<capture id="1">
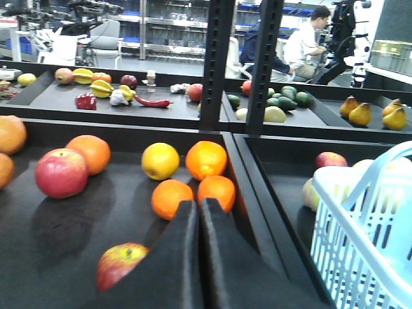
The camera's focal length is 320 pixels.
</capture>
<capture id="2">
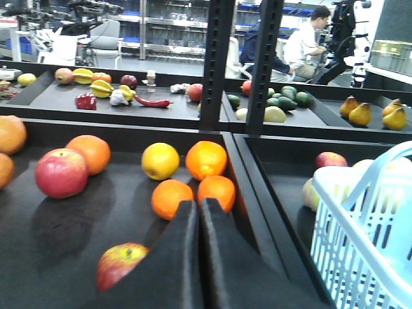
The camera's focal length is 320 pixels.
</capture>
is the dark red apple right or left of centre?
left
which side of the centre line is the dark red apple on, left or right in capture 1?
left
